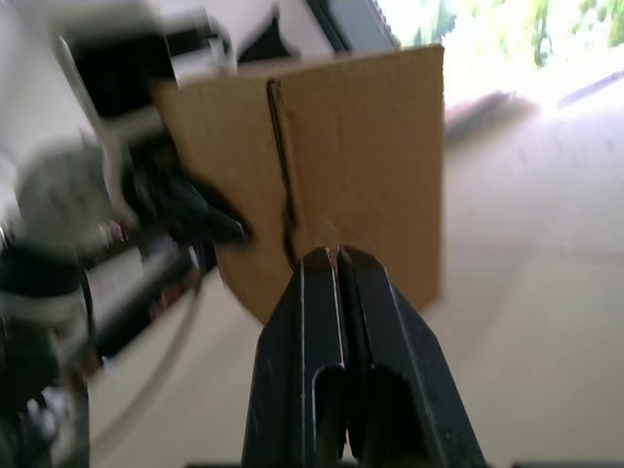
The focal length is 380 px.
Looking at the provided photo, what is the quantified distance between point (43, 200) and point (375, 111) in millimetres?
225

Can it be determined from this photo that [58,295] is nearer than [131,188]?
No

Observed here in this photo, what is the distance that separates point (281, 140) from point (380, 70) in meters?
0.04

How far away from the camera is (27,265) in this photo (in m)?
0.25

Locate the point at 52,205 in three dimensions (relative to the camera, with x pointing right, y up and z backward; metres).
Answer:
(-0.166, 0.019, -0.237)

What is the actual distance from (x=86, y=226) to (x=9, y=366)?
114mm

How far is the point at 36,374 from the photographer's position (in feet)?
0.89

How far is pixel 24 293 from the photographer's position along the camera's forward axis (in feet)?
0.82

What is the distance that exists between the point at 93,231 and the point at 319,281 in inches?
9.19

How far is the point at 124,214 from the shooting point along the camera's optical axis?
0.638ft

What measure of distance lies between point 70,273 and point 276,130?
23.6 centimetres

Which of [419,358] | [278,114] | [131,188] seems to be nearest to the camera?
[419,358]

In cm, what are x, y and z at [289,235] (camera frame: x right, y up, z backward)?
(-0.8, 0.0, -12.5)

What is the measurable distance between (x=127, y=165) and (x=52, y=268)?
0.12 meters

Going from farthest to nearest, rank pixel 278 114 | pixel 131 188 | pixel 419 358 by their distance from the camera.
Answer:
1. pixel 131 188
2. pixel 278 114
3. pixel 419 358

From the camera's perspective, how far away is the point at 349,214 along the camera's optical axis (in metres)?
0.12

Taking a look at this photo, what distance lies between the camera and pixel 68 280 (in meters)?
0.26

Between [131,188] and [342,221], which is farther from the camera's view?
[131,188]

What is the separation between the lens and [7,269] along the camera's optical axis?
0.788ft

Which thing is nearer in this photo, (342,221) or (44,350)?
(342,221)

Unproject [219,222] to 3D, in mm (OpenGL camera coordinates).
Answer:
(-39, 5, -157)

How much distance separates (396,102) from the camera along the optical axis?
0.12m

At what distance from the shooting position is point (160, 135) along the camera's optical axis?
0.19 metres
